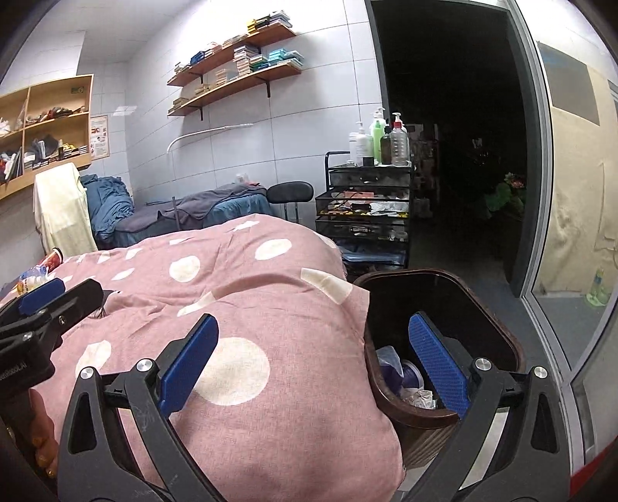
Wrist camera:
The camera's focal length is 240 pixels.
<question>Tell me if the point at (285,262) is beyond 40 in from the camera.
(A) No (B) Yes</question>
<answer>A</answer>
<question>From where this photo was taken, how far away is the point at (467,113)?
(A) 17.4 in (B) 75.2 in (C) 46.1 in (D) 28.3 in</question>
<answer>B</answer>
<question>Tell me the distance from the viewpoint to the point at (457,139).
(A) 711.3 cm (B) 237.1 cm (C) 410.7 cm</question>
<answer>B</answer>
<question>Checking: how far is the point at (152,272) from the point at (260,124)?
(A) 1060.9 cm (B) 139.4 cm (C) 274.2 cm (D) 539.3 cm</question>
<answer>B</answer>
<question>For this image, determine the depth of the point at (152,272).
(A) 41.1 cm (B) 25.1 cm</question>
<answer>A</answer>
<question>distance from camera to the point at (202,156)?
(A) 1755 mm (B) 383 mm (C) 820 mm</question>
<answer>A</answer>
